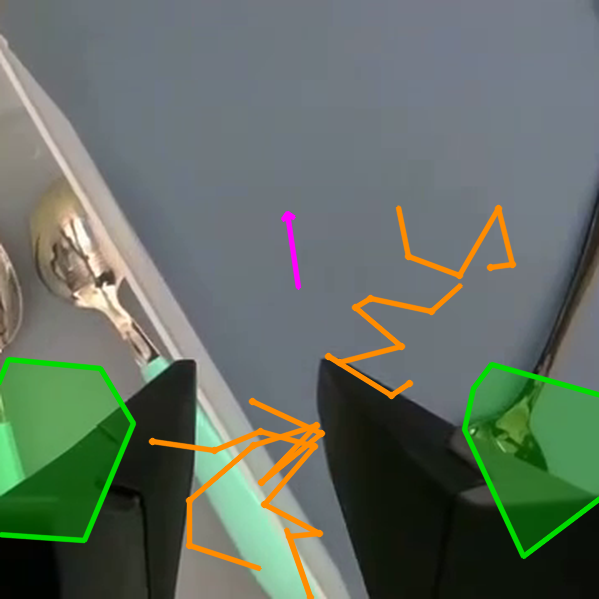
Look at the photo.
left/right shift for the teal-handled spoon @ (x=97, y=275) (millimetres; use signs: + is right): -58
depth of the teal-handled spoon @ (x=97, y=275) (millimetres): 205
